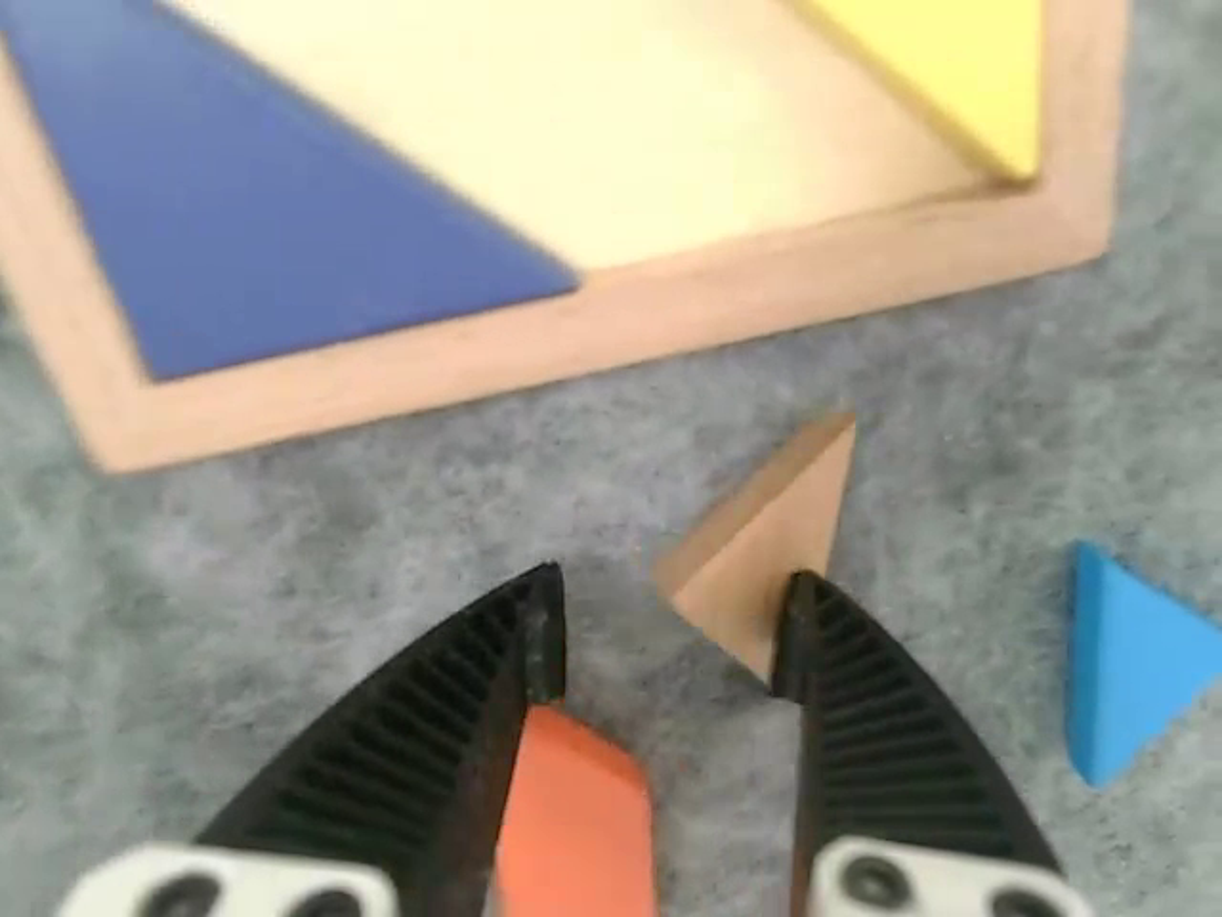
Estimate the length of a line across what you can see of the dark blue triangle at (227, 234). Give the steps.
Actual span ≈ 3.4 cm
Edge pixels: (144, 362), (314, 103)
Span in the image = √((314 - 144)² + (362 - 103)²) = 310 px
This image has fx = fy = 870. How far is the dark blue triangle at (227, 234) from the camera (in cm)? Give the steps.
Distance from the camera = focal length · actual span / span in the image = 870 · 3.4 / 310 = 9.5 cm
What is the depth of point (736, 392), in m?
0.117
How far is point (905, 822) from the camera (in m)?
0.082
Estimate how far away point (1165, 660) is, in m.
0.138
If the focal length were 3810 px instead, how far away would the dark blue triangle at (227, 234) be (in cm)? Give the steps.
Distance from the camera = focal length · actual span / span in the image = 3810 · 3.4 / 310 = 41.8 cm
